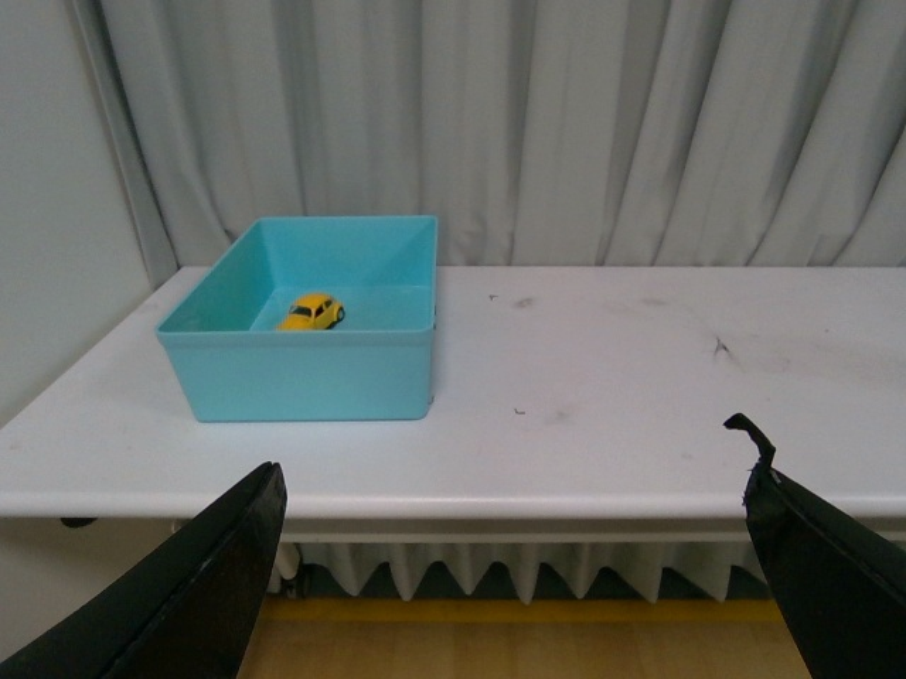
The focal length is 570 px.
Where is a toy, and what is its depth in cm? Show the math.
Position in the image: (316, 310)
Edge pixels: (289, 311), (344, 311)
Size in pixels = 344 − 289 = 55 px
Physical size ≈ 6.5 cm
Depth = focal length × physical size / size in pixels = 570 × 6.5 / 55 = 67.4 cm
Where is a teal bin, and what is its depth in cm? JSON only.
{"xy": [375, 381], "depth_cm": 48.6}
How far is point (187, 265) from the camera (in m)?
0.778
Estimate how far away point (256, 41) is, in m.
0.625
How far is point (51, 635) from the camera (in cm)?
6.1
